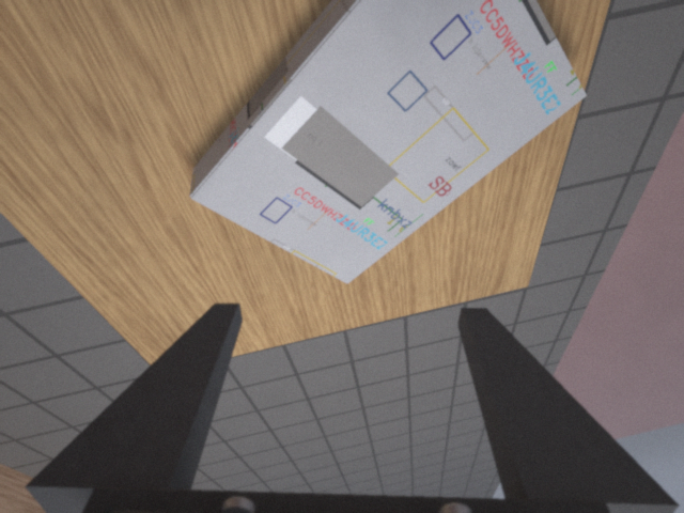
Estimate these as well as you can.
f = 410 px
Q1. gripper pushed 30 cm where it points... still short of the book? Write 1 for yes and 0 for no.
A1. 0

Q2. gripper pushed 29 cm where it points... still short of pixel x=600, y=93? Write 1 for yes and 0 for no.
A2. 0

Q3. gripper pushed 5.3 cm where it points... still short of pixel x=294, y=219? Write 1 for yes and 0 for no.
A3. 1

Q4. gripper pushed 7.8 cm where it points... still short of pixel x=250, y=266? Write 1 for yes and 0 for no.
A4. 1

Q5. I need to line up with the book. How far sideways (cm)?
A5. right: 1.5

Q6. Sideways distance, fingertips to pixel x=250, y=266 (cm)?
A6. left: 7.0

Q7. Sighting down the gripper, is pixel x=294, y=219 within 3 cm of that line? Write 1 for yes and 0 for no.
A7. 0

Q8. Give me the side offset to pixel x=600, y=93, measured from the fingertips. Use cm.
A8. right: 14.4

